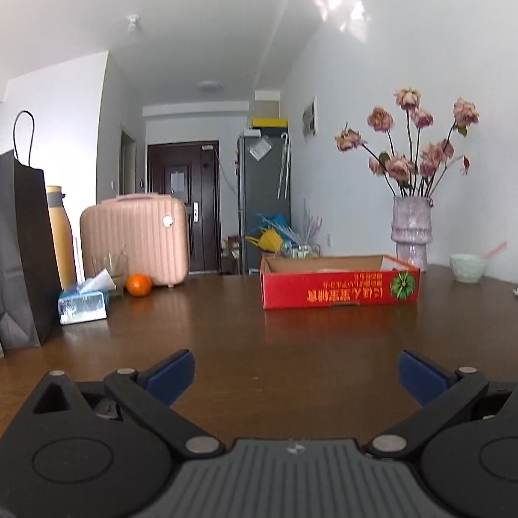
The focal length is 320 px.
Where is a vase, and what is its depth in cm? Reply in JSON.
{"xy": [412, 223], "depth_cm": 91.4}
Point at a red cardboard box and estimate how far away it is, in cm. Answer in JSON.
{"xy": [359, 279], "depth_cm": 61.1}
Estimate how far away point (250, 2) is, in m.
1.81
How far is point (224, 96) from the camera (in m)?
3.97
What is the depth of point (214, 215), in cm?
482.9
